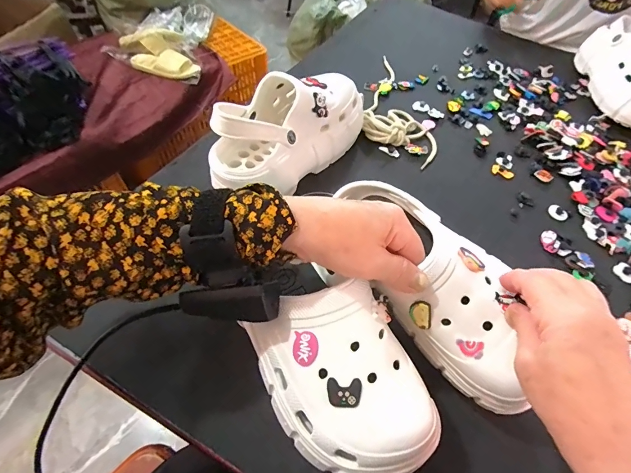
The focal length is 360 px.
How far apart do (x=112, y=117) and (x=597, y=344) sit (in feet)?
4.708

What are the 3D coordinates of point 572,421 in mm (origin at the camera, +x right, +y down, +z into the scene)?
(142, 103, 188)

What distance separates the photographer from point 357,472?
254 millimetres

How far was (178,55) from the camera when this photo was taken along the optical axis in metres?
1.304

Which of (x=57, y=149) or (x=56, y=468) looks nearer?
(x=56, y=468)

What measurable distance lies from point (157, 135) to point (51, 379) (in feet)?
2.852

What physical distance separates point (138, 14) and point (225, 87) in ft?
1.659

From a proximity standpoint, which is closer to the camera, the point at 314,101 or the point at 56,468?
the point at 314,101

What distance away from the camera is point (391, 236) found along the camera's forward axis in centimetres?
25.6

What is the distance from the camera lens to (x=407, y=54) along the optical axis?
2.363ft

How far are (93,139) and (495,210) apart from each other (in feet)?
3.989

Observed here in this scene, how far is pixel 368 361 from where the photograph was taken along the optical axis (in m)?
0.265

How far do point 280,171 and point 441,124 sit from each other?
317 millimetres

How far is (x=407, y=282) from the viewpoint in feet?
0.865

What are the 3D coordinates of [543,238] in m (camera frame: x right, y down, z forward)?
(0.299, 0.004, 0.449)

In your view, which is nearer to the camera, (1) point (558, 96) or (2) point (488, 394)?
(2) point (488, 394)

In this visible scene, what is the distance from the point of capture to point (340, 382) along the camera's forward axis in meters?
0.262

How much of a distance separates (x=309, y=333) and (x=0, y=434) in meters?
1.268

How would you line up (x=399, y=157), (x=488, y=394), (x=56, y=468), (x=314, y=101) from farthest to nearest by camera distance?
1. (x=56, y=468)
2. (x=399, y=157)
3. (x=314, y=101)
4. (x=488, y=394)

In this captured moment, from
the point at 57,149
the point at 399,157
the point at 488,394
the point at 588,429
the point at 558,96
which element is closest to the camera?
the point at 588,429

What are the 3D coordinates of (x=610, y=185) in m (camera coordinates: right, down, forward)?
(0.436, -0.075, 0.499)

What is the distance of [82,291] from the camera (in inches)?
9.37

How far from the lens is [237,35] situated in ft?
5.044
